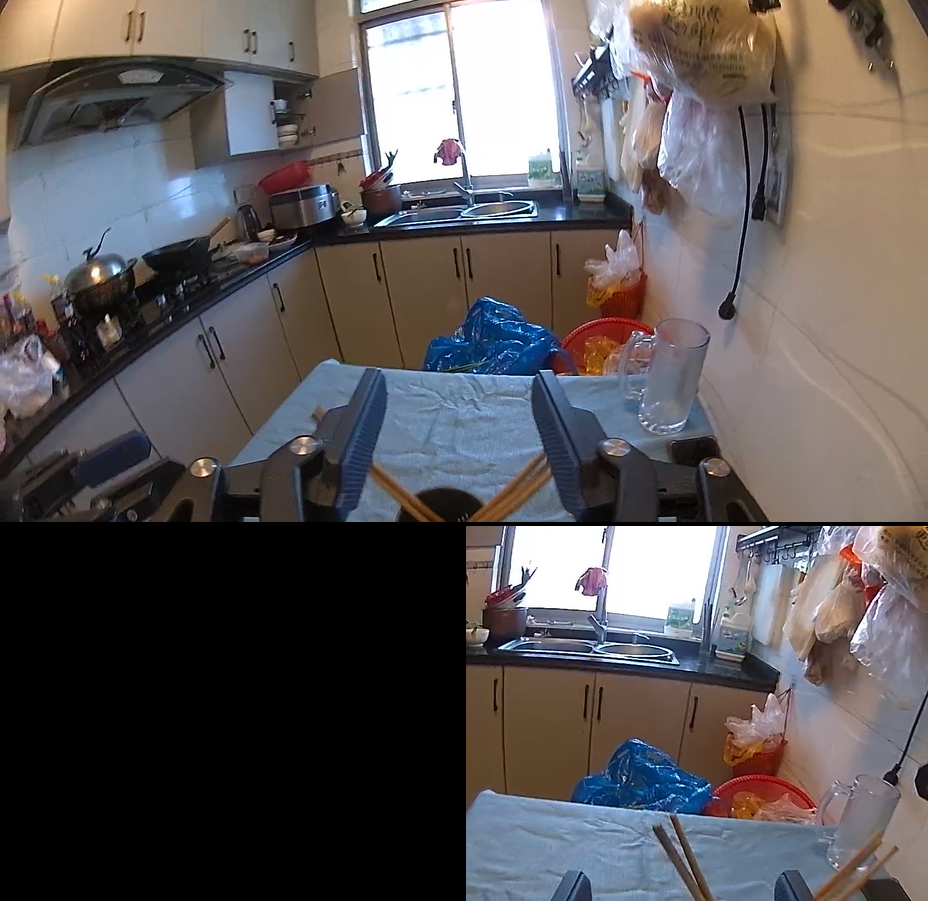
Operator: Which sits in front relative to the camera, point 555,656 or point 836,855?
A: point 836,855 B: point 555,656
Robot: A
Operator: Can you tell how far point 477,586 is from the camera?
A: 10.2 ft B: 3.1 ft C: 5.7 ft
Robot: C
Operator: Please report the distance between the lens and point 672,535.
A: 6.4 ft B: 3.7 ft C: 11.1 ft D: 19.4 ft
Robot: A
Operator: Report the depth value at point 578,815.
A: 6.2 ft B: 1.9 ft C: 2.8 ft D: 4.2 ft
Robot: B
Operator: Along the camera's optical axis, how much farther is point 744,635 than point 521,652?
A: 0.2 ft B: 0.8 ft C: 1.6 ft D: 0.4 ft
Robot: C
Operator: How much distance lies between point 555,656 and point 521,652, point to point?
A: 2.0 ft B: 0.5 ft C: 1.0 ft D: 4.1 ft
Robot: B
